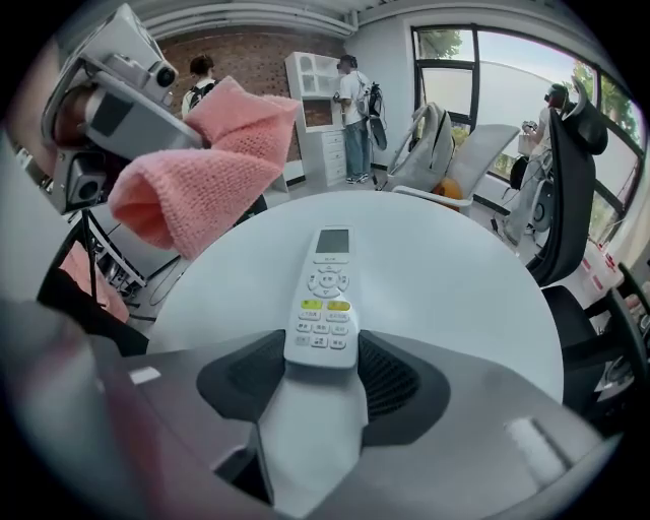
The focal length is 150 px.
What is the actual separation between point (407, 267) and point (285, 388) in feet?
0.543

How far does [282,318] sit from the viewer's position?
5.28 inches

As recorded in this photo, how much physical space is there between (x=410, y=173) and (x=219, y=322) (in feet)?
2.348

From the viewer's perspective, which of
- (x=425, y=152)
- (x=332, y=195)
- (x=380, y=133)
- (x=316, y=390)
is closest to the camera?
(x=316, y=390)

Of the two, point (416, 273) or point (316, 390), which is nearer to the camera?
point (316, 390)

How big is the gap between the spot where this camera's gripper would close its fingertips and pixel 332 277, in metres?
0.044

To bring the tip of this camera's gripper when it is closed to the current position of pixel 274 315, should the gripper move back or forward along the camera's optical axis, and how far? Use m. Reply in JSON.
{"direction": "forward", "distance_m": 0.030}

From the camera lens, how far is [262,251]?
20.2 cm

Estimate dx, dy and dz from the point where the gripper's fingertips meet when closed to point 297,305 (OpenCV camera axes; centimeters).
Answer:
(-1.4, -1.4, 1.1)

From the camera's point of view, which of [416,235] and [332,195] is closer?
[416,235]

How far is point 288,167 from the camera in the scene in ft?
7.269

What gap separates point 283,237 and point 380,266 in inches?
5.44

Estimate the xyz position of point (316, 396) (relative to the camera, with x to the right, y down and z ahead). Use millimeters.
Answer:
(-5, 98, 85)

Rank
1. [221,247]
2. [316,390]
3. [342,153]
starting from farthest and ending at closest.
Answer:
[342,153]
[221,247]
[316,390]

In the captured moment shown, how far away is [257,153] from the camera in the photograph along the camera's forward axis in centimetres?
6.5

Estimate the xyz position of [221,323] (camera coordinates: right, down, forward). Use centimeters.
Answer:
(-10.3, 6.8, 13.3)

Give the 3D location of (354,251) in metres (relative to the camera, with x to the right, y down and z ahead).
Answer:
(0.030, -0.005, 0.143)

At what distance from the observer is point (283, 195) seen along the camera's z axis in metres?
1.908

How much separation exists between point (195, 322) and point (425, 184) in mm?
773

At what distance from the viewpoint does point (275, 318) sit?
13.4 cm

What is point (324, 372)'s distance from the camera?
0.111 meters

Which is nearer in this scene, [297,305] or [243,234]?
[297,305]

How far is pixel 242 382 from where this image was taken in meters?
0.063

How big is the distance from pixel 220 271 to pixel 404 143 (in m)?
0.816

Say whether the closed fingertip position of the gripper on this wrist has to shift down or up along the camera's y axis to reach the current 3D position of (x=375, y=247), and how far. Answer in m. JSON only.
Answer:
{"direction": "up", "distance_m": 0.064}

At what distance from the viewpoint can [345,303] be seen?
0.117 metres

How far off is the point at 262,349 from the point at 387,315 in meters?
0.102
